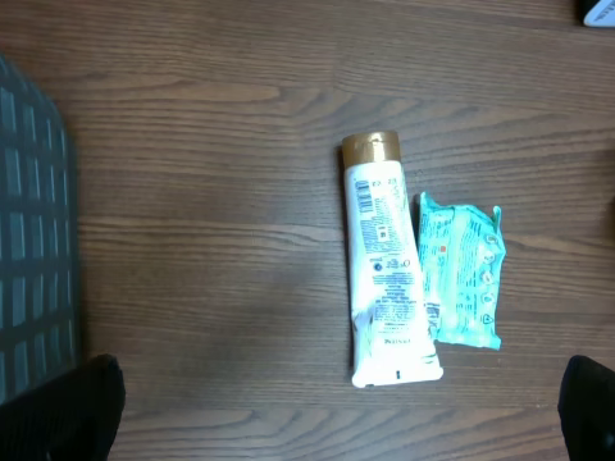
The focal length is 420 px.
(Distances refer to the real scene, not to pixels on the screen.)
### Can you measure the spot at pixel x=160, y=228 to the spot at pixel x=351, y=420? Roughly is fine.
Looks like 24cm.

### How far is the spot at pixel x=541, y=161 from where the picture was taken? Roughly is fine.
Estimated at 38cm.

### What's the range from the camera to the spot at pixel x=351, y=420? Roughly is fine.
Approximately 36cm.

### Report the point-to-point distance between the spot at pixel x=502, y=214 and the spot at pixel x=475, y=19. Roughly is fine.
That's roughly 19cm.

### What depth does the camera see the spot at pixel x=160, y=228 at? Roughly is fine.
It's roughly 36cm from the lens.

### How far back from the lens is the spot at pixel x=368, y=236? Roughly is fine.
33cm or so.

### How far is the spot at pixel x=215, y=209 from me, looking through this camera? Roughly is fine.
Around 36cm.

